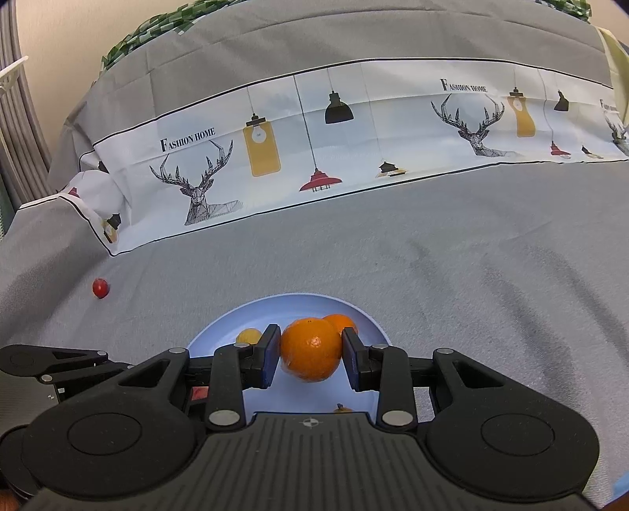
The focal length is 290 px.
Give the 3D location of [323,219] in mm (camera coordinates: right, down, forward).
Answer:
(17, -68, 444)

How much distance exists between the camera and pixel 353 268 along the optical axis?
1.130 feet

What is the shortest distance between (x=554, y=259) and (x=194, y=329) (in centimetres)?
43.9

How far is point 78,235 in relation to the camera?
42.0cm

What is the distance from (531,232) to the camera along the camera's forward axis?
313 millimetres

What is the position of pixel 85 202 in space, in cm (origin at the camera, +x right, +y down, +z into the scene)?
(-45.5, -12.4, 45.0)

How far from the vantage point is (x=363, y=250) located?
1.204 ft

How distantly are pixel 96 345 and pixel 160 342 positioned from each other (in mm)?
121

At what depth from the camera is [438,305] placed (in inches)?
10.61

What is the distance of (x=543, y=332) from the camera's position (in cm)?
20.4

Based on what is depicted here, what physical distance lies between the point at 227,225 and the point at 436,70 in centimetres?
53.8

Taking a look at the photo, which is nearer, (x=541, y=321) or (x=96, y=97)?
(x=541, y=321)

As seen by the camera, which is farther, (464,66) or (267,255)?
(464,66)

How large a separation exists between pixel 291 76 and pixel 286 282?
1.414 feet

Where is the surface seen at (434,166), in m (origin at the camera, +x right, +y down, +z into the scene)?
(0.237, -0.192, 0.517)

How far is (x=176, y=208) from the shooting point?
58.2 centimetres

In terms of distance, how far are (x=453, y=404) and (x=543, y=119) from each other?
2.637 feet

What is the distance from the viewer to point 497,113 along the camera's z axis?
0.507 m

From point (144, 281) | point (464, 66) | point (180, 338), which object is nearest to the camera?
point (180, 338)

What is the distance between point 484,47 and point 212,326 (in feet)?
2.505

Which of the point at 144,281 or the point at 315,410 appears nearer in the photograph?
the point at 315,410

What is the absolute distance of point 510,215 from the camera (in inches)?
13.86

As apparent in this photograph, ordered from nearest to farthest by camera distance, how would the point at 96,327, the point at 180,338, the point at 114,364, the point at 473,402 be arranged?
the point at 473,402, the point at 114,364, the point at 180,338, the point at 96,327
